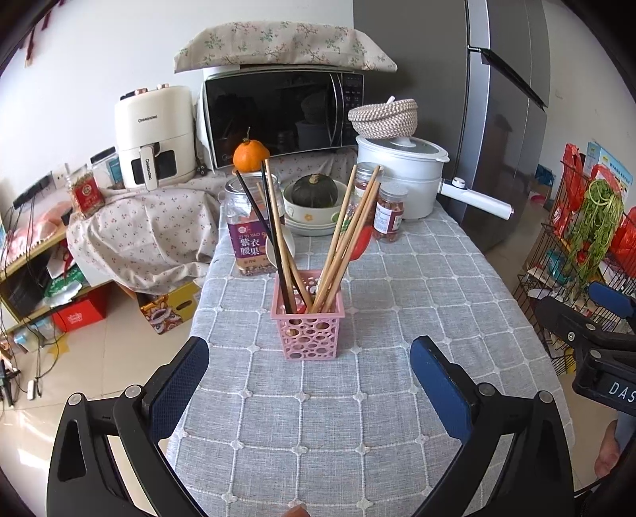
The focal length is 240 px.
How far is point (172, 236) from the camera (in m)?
0.60
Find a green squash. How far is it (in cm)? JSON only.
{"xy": [314, 191], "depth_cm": 48.5}
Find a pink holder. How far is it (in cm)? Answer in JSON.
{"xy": [308, 336], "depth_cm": 27.7}
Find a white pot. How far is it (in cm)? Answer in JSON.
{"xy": [413, 162], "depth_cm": 45.7}
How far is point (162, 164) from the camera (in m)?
0.52
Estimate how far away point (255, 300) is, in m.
0.40
